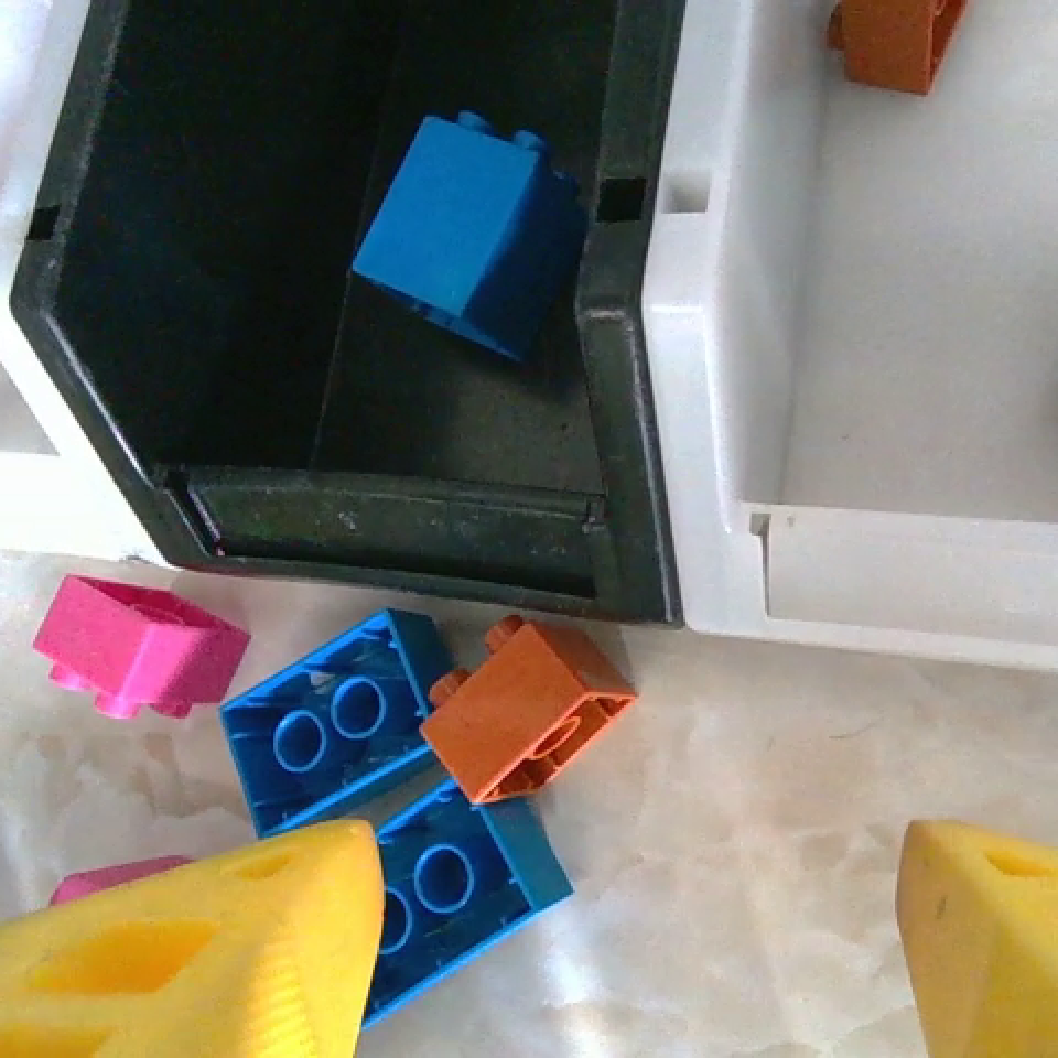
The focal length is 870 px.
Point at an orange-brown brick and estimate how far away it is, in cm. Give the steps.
Position in the image: (514, 721)
Edge pixels: (451, 773), (589, 640)
Apparent span = √((589 − 451)² + (773 − 640)²) = 192 px
True span ≈ 3.8 cm
Distance from the camera = focal length × true span ÷ apparent span = 870 × 3.8 ÷ 192 = 17.2 cm
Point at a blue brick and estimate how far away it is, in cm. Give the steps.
Position in the image: (474, 871)
Edge pixels: (386, 824), (475, 958)
Apparent span = √((475 − 386)² + (958 − 824)²) = 161 px
True span ≈ 3.2 cm
Distance from the camera = focal length × true span ÷ apparent span = 870 × 3.2 ÷ 161 = 17.3 cm
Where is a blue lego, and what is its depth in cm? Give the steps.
Position in the image: (322, 737)
Edge pixels: (244, 784), (451, 662)
Apparent span = √((451 − 244)² + (784 − 662)²) = 240 px
True span ≈ 5.2 cm
Distance from the camera = focal length × true span ÷ apparent span = 870 × 5.2 ÷ 240 = 18.9 cm
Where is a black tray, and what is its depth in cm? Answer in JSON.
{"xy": [289, 428], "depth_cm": 21.3}
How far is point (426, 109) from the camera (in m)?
0.234
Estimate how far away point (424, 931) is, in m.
0.172
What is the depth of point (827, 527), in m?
0.138
